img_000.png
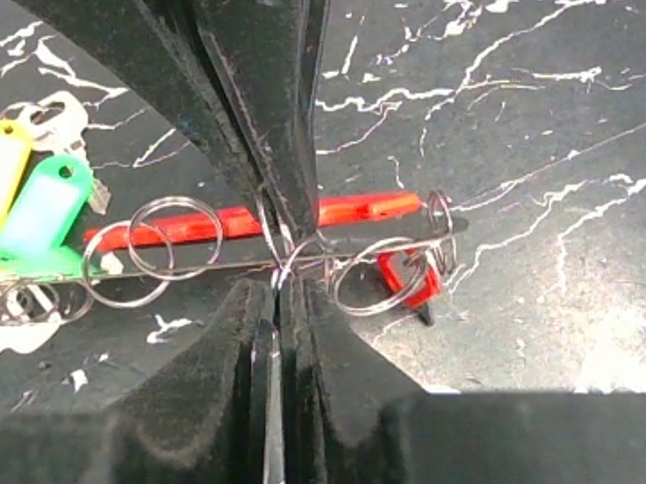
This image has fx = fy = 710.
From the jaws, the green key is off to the left as seen in the photo.
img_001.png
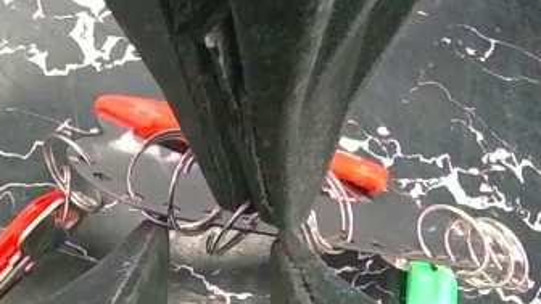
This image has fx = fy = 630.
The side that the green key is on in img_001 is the right.
